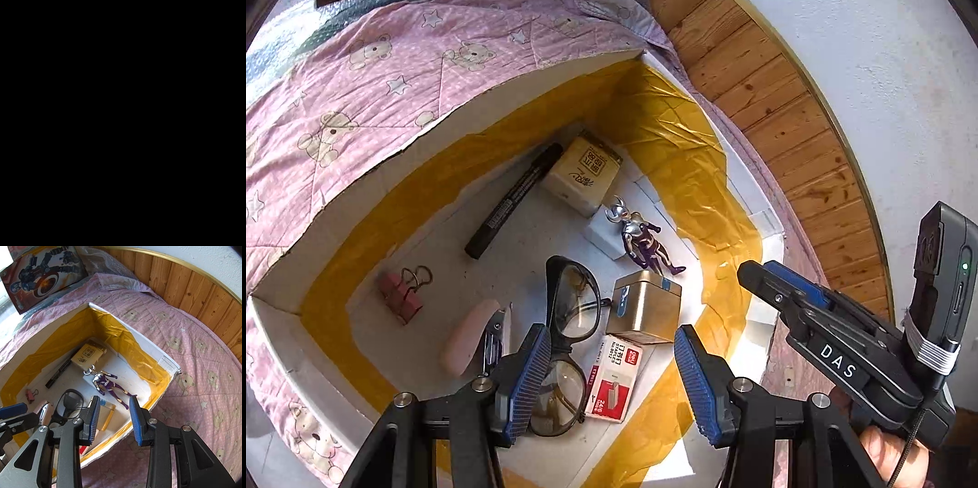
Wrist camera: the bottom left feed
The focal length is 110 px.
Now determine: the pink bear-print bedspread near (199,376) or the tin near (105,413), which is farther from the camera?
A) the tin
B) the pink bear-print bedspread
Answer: B) the pink bear-print bedspread
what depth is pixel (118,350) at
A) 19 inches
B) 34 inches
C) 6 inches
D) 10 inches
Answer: D) 10 inches
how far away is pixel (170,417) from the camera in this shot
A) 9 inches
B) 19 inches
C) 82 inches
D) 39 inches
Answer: A) 9 inches
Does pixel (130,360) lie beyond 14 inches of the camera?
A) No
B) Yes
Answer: A) No
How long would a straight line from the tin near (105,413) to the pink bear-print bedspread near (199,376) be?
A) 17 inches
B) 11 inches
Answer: B) 11 inches
